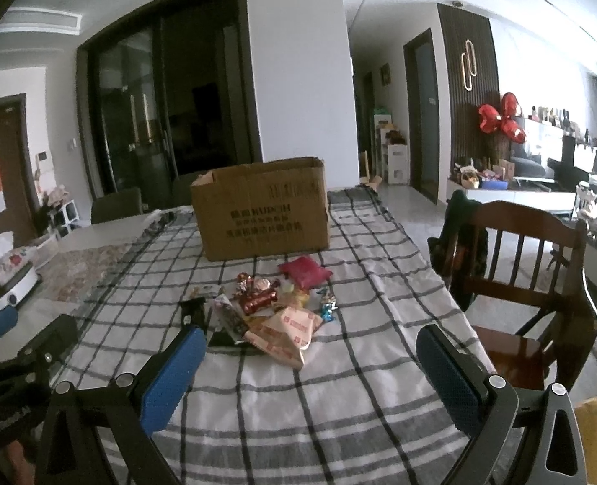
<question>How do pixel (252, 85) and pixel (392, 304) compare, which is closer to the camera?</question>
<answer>Pixel (392, 304)</answer>
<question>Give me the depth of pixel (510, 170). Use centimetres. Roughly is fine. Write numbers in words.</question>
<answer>One hundred eighty-four centimetres</answer>
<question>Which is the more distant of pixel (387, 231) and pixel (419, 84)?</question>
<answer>Pixel (419, 84)</answer>
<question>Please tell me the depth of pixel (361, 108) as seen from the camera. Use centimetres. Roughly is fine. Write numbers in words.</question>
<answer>Three hundred seventy-nine centimetres</answer>
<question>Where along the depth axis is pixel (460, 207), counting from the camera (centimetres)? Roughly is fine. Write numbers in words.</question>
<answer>Forty-six centimetres</answer>
